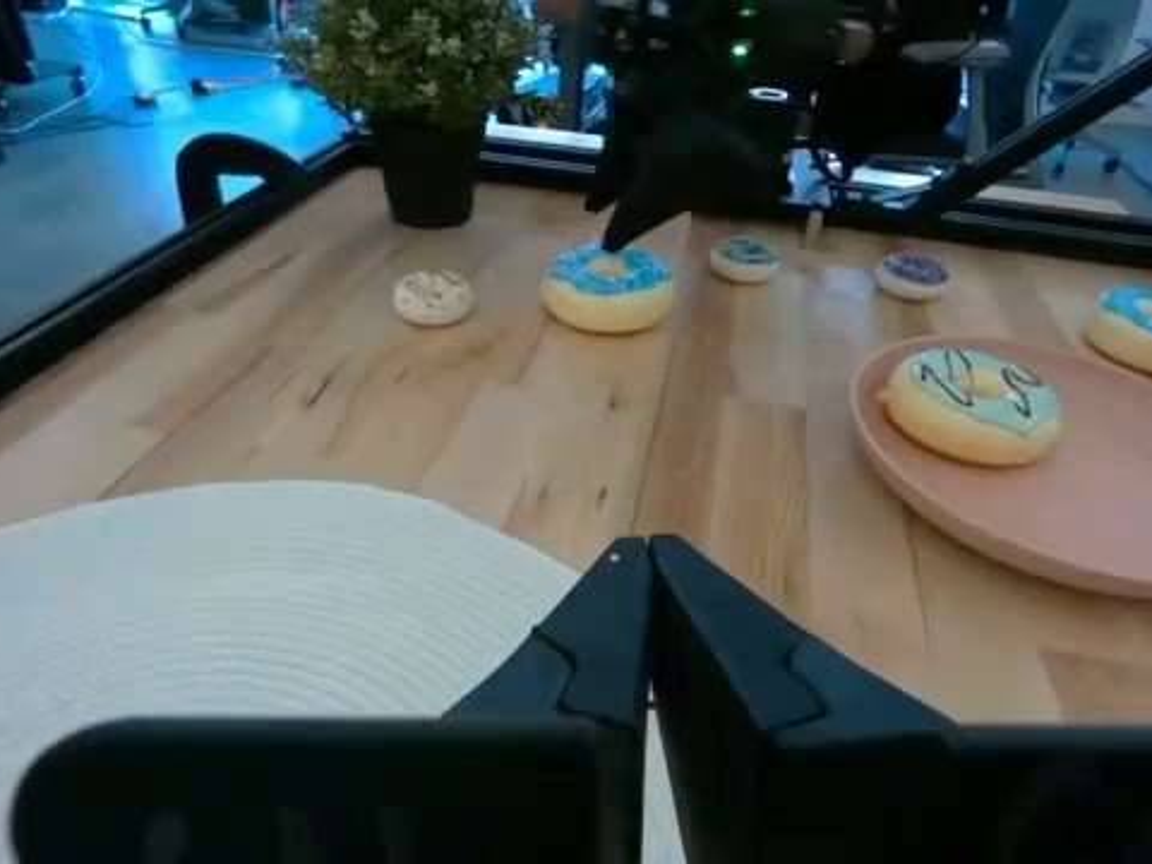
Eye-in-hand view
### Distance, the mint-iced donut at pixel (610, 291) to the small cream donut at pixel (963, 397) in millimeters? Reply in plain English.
About 205 mm apart.

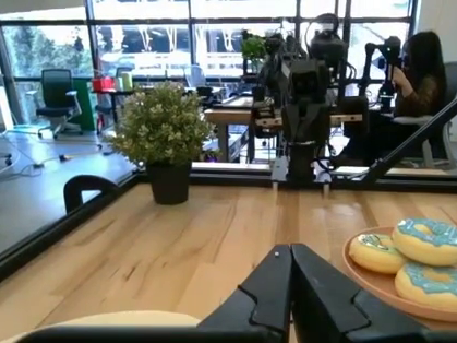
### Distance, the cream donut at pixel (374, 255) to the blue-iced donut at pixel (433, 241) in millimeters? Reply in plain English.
About 66 mm apart.

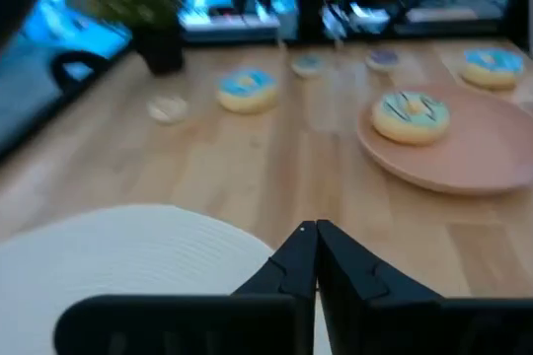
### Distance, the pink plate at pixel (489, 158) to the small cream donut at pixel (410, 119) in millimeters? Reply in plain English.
About 90 mm apart.

